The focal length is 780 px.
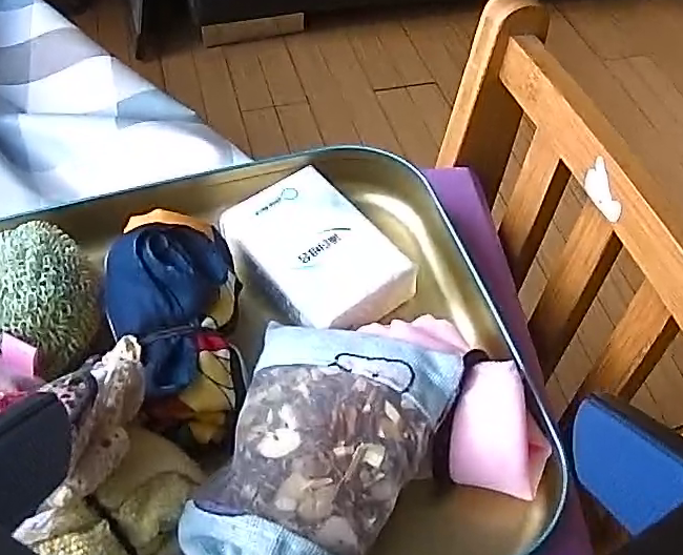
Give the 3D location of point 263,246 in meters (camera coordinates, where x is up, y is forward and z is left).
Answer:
(0.012, 0.317, 0.032)

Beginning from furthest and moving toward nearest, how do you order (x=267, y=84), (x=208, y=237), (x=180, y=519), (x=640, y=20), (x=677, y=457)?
1. (x=640, y=20)
2. (x=267, y=84)
3. (x=208, y=237)
4. (x=180, y=519)
5. (x=677, y=457)

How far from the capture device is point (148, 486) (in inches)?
9.33

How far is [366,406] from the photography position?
253mm

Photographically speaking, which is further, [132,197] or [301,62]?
[301,62]

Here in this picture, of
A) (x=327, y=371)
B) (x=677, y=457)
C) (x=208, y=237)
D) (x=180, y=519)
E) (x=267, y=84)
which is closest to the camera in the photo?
(x=677, y=457)

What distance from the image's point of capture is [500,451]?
10.19 inches

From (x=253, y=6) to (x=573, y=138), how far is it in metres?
0.82

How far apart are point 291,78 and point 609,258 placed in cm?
79.5

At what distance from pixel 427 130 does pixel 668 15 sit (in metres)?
0.55

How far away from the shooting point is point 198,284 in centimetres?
28.0

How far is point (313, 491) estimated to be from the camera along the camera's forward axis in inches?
9.31

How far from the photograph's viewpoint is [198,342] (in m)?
0.28

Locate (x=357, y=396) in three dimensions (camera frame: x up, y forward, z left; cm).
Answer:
(-3.9, 25.5, -0.5)

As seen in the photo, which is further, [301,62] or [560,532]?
[301,62]

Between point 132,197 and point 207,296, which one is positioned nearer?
point 207,296

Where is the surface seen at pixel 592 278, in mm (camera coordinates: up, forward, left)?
(-1, 325, -107)

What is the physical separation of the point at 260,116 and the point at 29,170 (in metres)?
0.60

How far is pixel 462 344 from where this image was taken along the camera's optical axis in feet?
0.96

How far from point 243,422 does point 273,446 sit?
0.02 m

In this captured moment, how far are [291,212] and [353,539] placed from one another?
146 mm

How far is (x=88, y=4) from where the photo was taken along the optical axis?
1154 mm

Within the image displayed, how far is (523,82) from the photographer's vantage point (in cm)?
34.3
